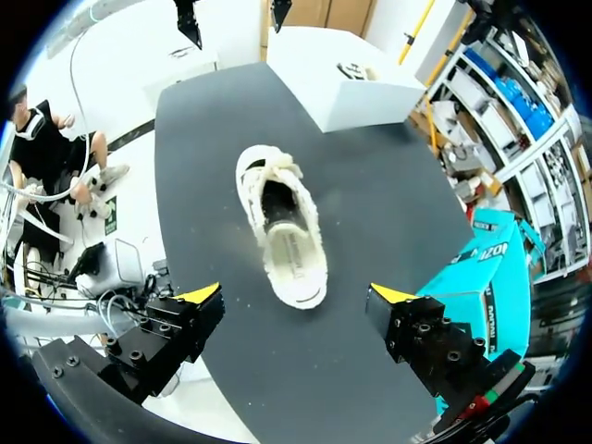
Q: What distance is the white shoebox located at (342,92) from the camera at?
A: 292 millimetres.
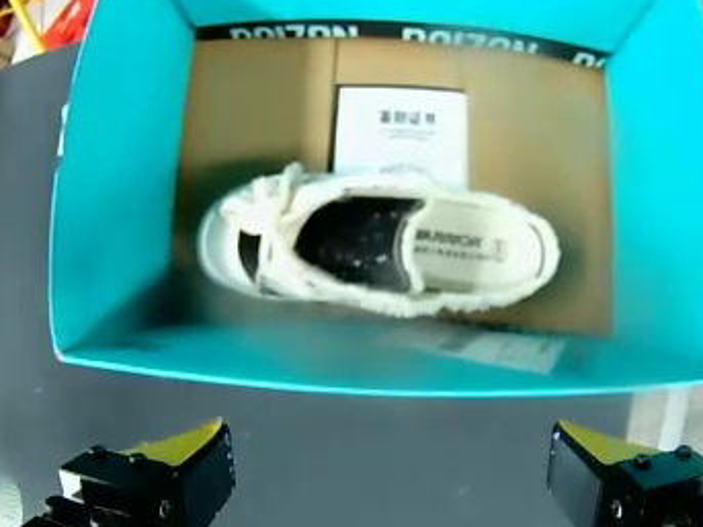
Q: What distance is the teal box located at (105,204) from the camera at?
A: 257 millimetres.
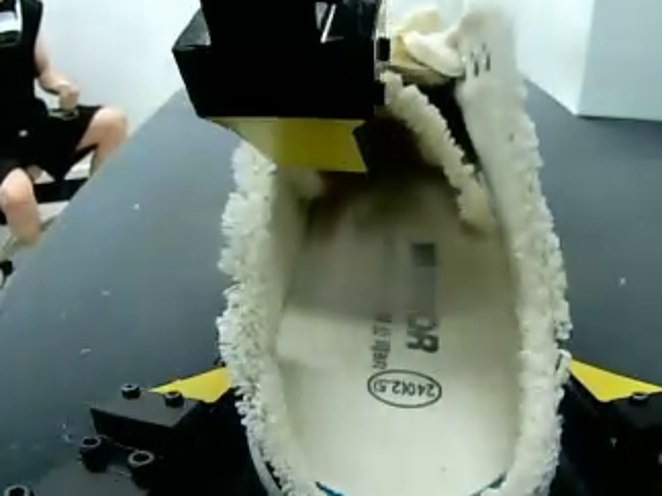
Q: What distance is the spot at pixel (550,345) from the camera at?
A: 76 millimetres.
